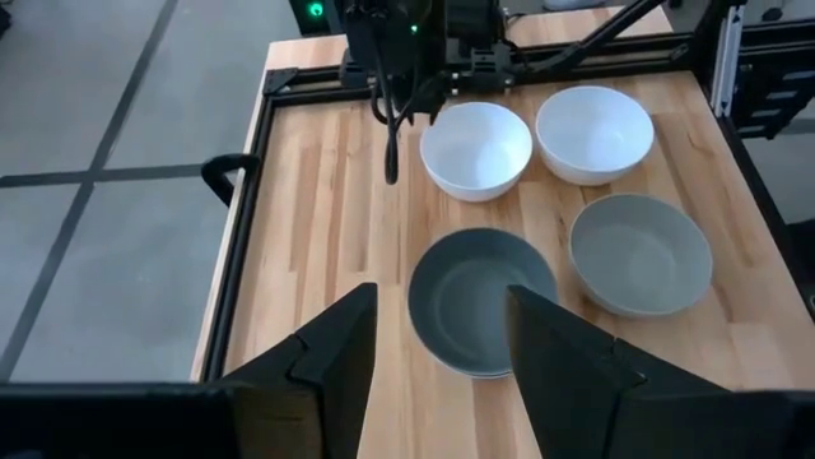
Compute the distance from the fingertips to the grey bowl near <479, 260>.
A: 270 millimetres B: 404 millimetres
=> B
